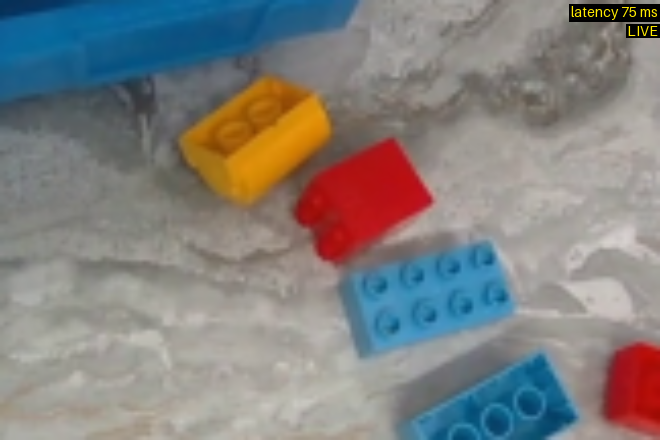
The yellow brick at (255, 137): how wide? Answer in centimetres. 5.4 centimetres
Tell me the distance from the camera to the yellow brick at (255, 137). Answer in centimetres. 32.9 centimetres
